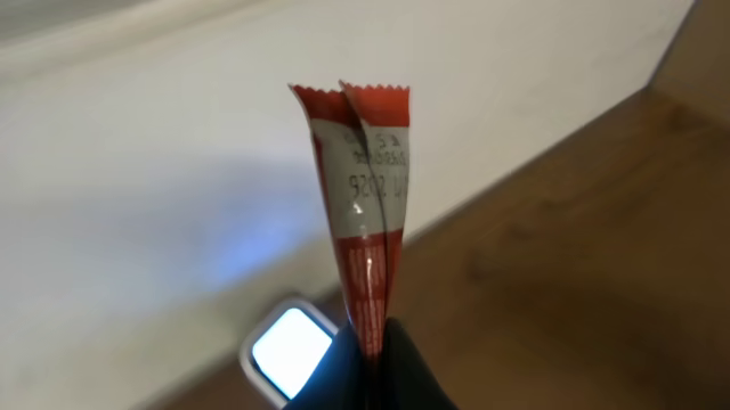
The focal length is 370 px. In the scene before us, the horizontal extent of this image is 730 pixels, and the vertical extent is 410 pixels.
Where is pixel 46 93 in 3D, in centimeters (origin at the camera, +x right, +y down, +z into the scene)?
(-16.9, -5.9, 19.3)

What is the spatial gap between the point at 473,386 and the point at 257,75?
0.375m

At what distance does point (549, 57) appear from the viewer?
0.441 meters

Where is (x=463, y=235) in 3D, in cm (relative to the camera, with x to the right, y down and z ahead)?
(13.6, 4.2, 52.9)

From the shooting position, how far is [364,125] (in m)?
0.078

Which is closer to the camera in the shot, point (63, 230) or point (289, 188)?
point (63, 230)

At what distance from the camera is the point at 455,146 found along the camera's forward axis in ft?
1.450

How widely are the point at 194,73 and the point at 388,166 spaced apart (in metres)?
0.202

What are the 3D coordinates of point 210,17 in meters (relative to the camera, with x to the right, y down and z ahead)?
(-0.094, -0.112, 0.218)

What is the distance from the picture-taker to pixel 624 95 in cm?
65.1

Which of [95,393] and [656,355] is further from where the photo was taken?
[656,355]

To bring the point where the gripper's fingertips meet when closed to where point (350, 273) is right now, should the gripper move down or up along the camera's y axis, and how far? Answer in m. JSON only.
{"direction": "up", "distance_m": 0.020}

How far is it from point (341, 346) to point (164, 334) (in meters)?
0.345

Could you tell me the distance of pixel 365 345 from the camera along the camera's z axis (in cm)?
7.4

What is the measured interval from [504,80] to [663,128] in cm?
41.7

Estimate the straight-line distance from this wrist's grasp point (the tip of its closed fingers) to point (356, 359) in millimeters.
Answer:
22

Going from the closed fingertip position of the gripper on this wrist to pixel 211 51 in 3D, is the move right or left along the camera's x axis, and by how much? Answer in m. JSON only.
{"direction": "left", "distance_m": 0.096}

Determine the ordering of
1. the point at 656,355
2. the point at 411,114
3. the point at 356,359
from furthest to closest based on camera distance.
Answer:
the point at 656,355
the point at 411,114
the point at 356,359

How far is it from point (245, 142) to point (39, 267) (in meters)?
0.160

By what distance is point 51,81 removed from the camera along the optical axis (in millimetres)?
191

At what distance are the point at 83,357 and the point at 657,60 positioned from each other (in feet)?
2.975

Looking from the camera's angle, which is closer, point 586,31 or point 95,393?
point 95,393

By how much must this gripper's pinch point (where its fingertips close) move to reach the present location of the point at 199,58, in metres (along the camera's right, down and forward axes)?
(-0.103, -0.124, 0.131)

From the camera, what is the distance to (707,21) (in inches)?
23.03

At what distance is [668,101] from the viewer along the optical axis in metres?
0.677

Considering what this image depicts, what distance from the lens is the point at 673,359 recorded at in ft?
1.309

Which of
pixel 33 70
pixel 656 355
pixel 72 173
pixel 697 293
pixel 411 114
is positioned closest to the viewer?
pixel 33 70
